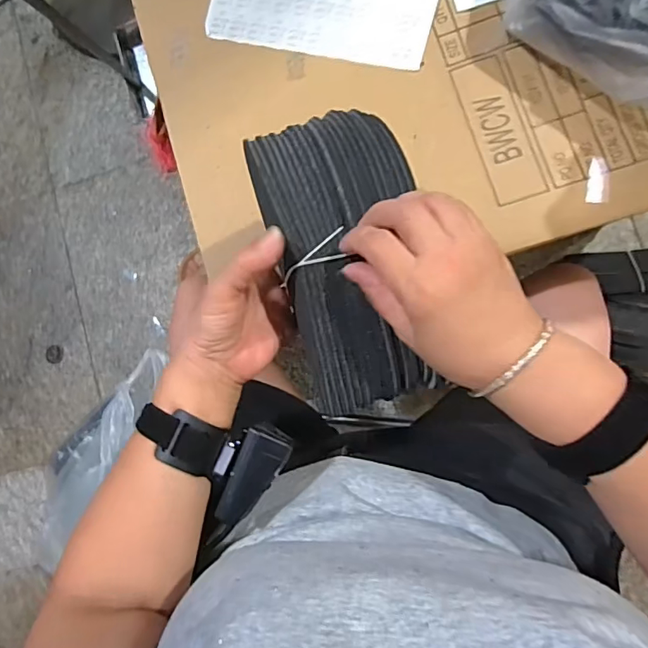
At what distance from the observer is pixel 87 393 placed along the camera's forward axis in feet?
3.423

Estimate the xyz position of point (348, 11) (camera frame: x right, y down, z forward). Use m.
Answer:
(0.017, -0.299, 0.482)

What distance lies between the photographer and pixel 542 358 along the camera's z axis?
28.5 centimetres

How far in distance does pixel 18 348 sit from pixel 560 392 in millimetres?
1127

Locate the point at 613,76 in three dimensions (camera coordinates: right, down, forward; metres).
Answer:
(0.226, -0.200, 0.447)

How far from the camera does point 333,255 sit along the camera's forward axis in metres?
0.322

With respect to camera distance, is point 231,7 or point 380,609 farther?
point 231,7

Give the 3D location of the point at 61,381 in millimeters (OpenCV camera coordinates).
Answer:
(-609, 133, 1047)

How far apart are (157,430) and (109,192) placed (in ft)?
3.026

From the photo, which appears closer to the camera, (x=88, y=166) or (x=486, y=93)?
(x=486, y=93)

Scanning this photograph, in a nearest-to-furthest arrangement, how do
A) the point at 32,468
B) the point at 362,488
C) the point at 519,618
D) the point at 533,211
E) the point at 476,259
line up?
the point at 519,618
the point at 476,259
the point at 362,488
the point at 533,211
the point at 32,468

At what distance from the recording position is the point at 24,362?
104.5 cm

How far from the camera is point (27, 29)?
1075 mm

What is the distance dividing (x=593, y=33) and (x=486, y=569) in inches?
16.49

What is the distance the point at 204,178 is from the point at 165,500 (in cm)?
30.8

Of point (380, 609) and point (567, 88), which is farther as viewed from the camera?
point (567, 88)

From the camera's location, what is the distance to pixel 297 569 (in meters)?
0.237

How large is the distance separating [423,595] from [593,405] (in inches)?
5.27

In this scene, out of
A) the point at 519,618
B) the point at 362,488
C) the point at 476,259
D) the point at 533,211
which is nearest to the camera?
the point at 519,618

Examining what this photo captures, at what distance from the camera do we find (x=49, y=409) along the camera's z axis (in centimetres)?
104.1

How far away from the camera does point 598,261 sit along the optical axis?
40.16 inches

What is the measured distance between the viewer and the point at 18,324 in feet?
3.433

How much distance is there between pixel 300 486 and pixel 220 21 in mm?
447
